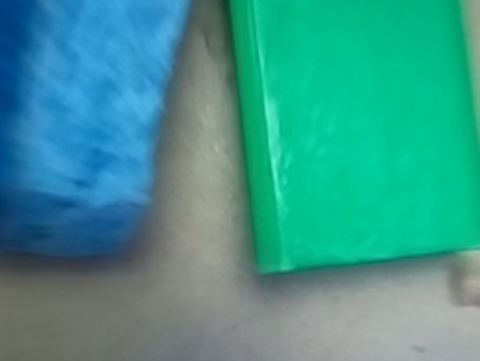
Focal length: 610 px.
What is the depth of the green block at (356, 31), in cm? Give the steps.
Real span ≈ 2.9 cm
Endpoints: (233, 45), (464, 19)
Span in the image = √((464 - 233)² + (45 - 19)²) = 232 px
Depth = focal length × real span / span in the image = 610 × 2.9 / 232 = 7.6 cm
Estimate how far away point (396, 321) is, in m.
0.08
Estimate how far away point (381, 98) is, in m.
0.07
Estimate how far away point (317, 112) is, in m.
0.07
